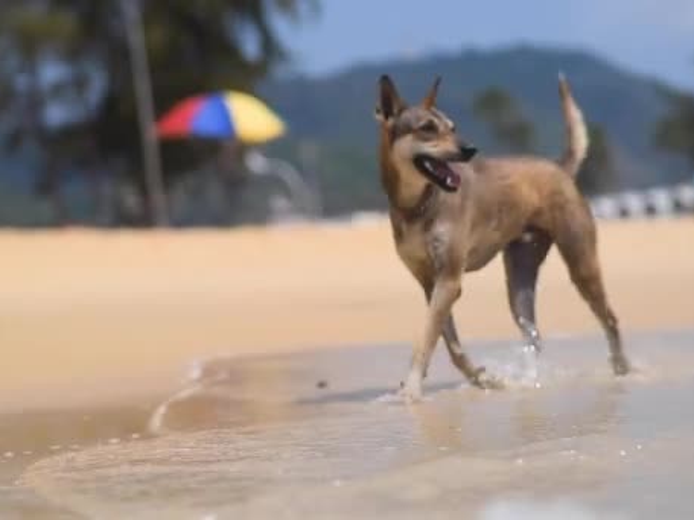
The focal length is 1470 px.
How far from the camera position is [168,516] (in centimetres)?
384

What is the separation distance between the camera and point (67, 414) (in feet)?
23.3

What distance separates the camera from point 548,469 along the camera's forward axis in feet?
13.9

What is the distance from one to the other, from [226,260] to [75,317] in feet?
21.8

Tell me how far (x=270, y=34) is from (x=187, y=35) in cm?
240

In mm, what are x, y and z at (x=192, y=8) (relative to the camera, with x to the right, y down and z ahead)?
(-4405, -7183, 41946)

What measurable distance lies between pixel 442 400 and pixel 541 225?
5.94 ft

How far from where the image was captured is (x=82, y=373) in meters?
9.36

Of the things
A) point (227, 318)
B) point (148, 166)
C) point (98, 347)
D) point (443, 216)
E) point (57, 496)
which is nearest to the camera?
point (57, 496)

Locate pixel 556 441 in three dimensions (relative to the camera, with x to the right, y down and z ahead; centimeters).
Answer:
(68, 59, 479)

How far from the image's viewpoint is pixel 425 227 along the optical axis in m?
7.22

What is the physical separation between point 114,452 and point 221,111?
30.8 metres

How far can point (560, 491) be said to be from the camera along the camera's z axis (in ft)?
12.8

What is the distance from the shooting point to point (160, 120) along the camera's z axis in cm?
4030

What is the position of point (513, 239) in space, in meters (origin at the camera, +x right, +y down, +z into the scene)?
(0.91, -0.11, 8.11)

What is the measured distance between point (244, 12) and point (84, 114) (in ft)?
18.0

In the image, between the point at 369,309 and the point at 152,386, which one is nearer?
the point at 152,386

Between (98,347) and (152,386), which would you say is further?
(98,347)

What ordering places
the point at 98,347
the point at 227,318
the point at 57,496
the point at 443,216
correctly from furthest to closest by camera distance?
the point at 227,318 > the point at 98,347 > the point at 443,216 > the point at 57,496

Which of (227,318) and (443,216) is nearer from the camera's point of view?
(443,216)

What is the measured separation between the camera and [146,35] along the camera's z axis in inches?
1628

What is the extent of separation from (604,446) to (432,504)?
100 cm

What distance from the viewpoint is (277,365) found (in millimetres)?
9680
